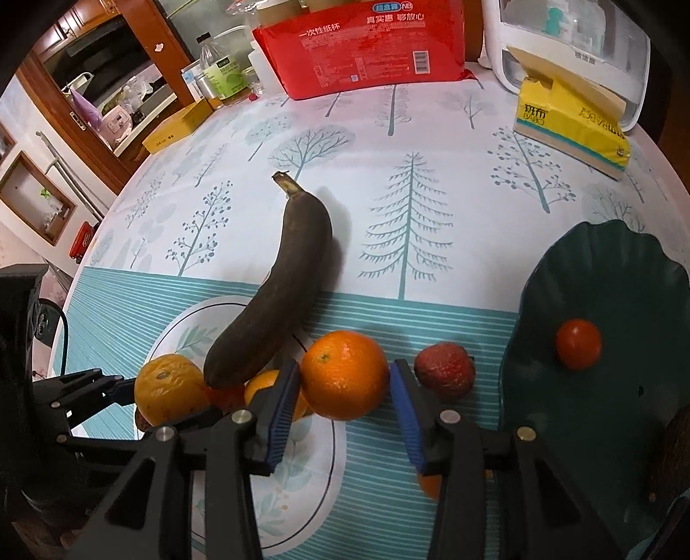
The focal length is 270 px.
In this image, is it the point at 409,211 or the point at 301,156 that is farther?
the point at 301,156

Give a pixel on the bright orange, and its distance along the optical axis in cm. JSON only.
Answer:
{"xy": [345, 375], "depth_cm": 10.8}

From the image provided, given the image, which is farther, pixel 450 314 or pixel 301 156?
pixel 301 156

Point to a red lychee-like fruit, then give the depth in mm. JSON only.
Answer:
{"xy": [444, 369], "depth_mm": 110}

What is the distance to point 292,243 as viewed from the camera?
161 millimetres

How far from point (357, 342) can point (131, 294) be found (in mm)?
284

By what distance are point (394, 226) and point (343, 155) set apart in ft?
0.350

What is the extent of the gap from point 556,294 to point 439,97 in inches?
11.39

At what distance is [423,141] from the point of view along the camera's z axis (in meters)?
0.227

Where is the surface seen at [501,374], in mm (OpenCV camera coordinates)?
(72, 42, 102)

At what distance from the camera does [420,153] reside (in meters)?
0.219

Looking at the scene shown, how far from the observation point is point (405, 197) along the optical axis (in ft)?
0.645

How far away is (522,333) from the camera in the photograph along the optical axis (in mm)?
106

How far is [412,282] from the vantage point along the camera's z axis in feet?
0.532

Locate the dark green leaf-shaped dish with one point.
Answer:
(613,267)

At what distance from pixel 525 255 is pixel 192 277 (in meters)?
0.271

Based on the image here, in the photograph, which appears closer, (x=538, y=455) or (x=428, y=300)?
(x=538, y=455)

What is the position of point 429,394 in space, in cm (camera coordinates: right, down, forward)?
(3.0, 4.0, 8.5)

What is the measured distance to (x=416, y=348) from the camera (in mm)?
143

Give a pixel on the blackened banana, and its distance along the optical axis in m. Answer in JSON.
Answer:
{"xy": [278, 288], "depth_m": 0.147}

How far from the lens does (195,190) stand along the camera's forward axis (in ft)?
0.971
